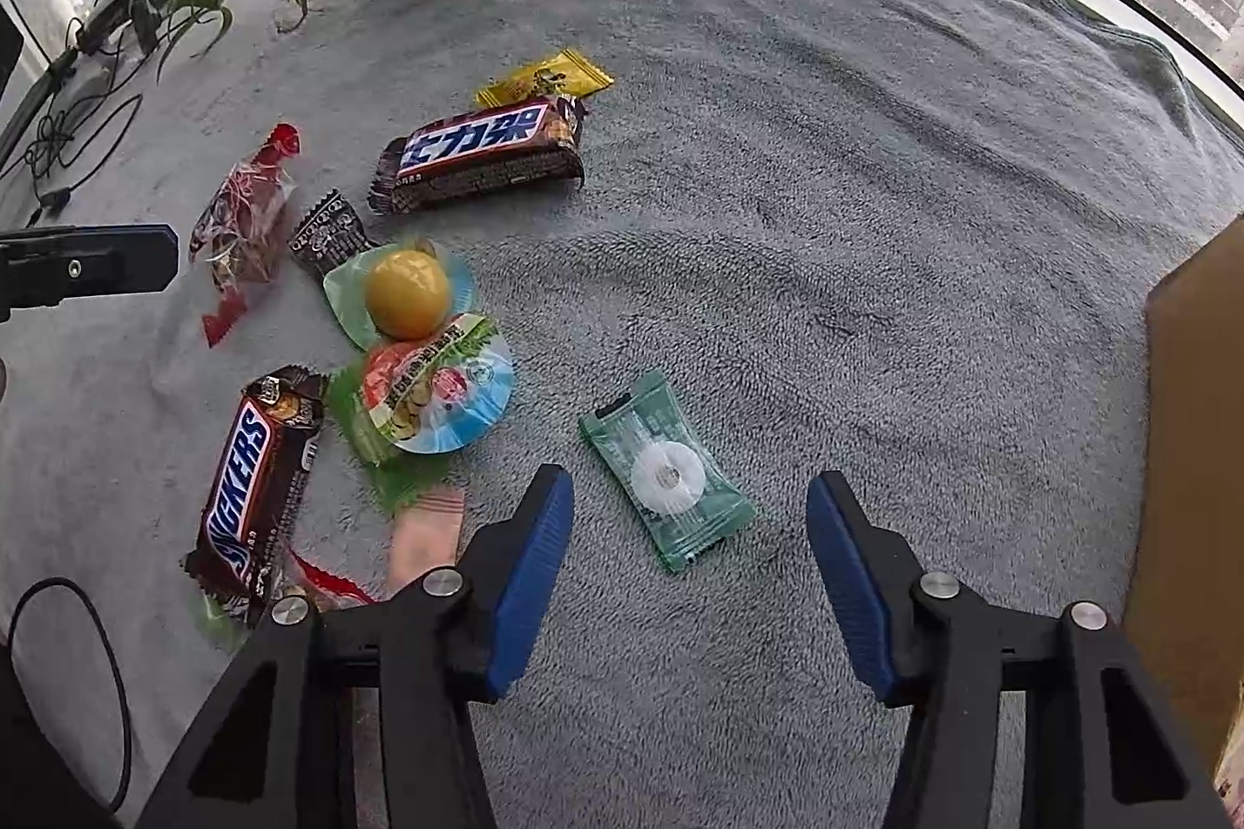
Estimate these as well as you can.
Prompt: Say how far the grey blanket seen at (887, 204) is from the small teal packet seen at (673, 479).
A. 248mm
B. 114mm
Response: B. 114mm

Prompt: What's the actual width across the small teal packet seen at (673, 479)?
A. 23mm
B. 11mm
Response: A. 23mm

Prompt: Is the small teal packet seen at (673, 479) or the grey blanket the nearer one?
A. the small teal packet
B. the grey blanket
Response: A. the small teal packet

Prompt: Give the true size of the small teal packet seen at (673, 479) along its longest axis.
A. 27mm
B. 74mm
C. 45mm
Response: C. 45mm

